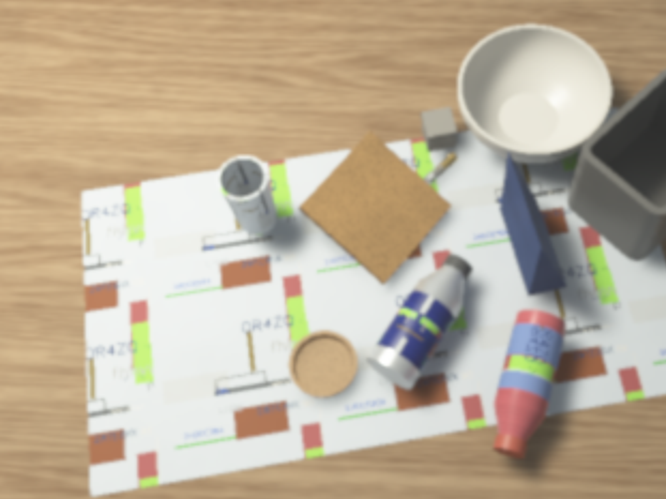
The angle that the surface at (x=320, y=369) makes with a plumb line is 90 degrees.
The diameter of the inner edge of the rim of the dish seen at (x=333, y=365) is 6.0 centimetres.
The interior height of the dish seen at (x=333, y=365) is 0.8 centimetres.
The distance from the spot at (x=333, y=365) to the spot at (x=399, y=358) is 8.5 centimetres.
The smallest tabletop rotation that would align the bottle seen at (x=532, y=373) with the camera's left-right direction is 72 degrees.
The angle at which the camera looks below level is 65 degrees.
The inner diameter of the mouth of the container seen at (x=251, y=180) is 4.5 centimetres.
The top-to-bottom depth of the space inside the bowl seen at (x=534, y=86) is 6.1 centimetres.
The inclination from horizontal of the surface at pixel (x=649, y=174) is 0 degrees.
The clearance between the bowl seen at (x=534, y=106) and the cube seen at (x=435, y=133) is 1.1 centimetres.
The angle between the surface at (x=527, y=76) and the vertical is 57 degrees.
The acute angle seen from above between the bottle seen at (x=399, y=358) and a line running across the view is 56 degrees.
